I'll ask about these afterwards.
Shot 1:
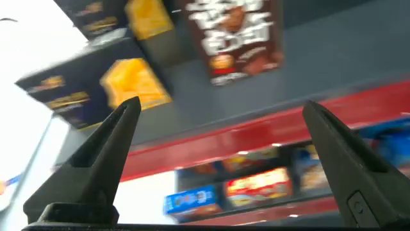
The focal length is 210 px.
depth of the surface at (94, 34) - 421 millimetres.
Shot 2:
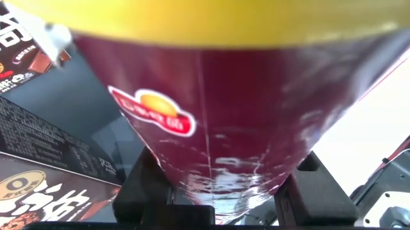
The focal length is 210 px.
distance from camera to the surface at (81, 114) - 245 millimetres.
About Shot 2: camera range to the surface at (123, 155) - 228 millimetres.
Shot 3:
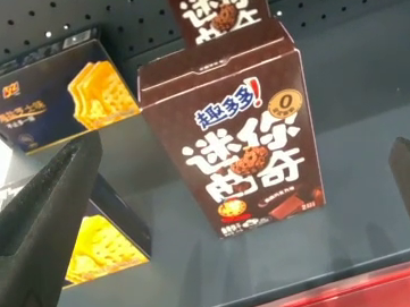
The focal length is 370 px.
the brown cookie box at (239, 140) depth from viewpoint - 226 millimetres.
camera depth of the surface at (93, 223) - 267 millimetres.
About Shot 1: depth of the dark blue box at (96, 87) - 267 millimetres.
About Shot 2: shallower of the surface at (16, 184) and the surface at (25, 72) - The surface at (16, 184).
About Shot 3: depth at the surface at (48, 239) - 90 millimetres.
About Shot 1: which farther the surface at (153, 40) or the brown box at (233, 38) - The surface at (153, 40).
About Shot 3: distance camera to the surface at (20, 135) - 459 millimetres.
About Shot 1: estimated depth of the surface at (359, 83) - 225 millimetres.
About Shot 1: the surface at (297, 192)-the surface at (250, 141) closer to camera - The surface at (250, 141).
